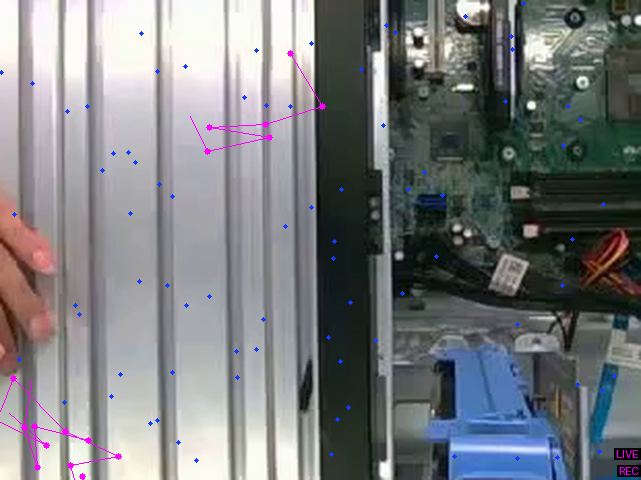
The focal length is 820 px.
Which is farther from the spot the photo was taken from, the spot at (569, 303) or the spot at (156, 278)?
The spot at (156, 278)

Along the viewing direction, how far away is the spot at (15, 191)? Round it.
50cm

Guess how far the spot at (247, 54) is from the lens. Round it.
49cm

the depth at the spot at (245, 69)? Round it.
49cm

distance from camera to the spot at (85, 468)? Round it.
49cm

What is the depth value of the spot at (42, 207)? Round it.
50cm

